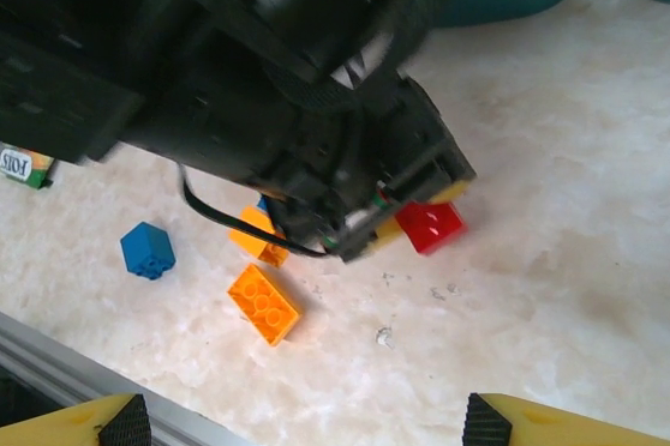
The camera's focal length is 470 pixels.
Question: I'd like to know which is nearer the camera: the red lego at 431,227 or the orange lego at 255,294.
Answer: The red lego

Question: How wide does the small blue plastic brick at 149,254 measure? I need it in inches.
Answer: 1.6 inches

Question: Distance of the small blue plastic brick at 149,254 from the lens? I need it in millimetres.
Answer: 421 millimetres

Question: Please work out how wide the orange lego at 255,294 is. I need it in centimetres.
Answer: 3.2 centimetres

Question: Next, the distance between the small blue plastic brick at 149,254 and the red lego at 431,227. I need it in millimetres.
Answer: 254 millimetres

